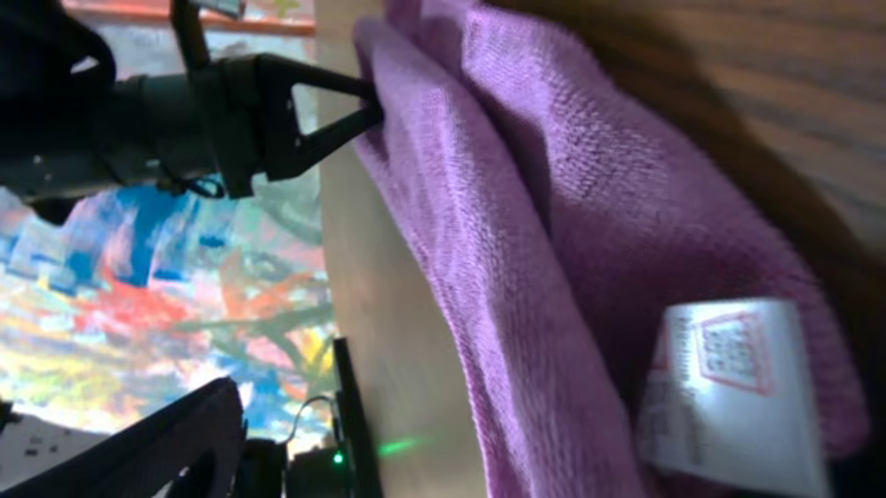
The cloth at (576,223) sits 0.05 metres from the gripper's fingertips.
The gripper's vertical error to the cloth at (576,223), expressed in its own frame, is 0.03 metres up.
